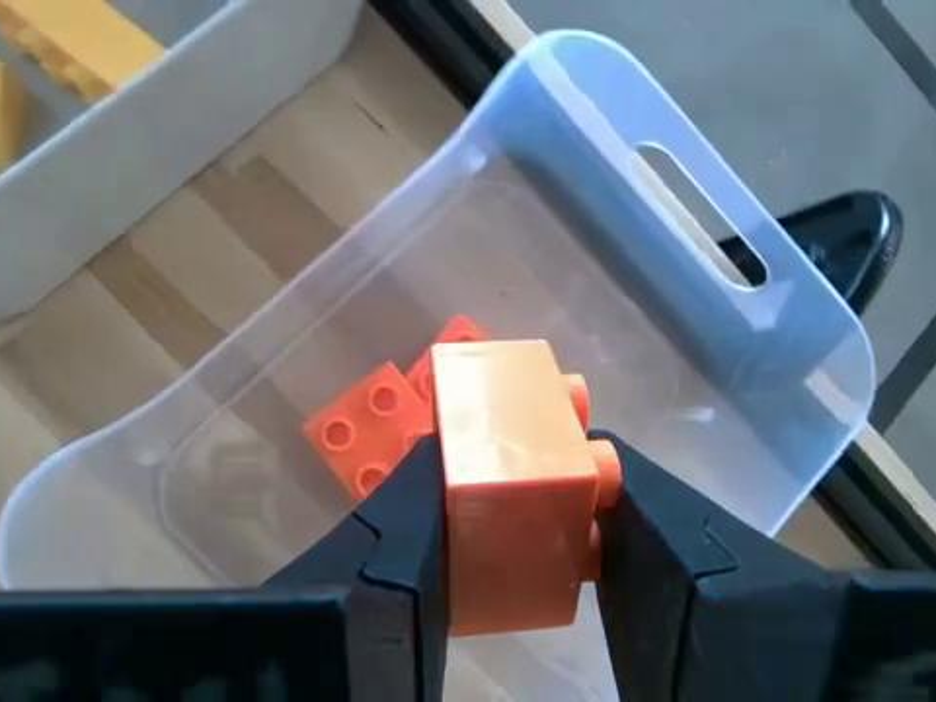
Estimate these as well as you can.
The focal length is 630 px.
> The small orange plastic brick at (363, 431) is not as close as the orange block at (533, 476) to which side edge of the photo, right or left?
right
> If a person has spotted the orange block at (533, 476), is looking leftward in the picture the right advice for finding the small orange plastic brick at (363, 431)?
yes
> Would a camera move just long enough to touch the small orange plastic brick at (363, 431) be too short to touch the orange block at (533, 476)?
no
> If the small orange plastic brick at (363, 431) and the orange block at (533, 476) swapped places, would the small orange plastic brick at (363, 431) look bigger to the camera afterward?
yes
